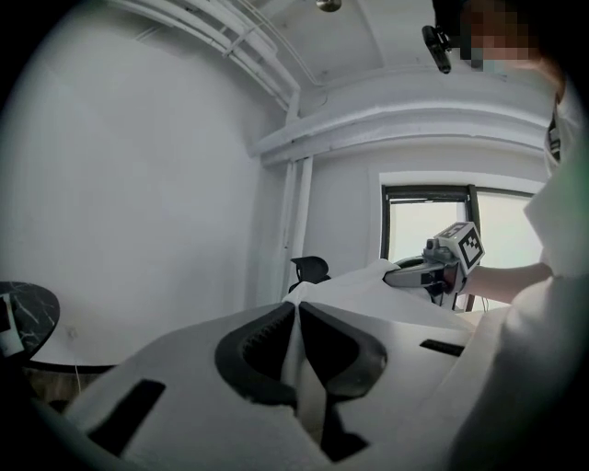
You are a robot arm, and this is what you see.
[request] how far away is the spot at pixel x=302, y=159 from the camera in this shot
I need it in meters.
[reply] The depth of the spot at pixel x=302, y=159 is 1.33 meters.
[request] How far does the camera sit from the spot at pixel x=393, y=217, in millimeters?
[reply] The estimated depth of the spot at pixel x=393, y=217 from the camera is 1264 millimeters.
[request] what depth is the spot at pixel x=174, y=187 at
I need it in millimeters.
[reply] The spot at pixel x=174, y=187 sits 801 millimeters from the camera.
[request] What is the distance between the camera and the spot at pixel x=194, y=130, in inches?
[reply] Seen from the camera, the spot at pixel x=194, y=130 lies at a depth of 33 inches.
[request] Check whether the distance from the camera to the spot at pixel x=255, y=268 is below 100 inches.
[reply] yes
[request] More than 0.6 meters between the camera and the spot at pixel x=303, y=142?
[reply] yes
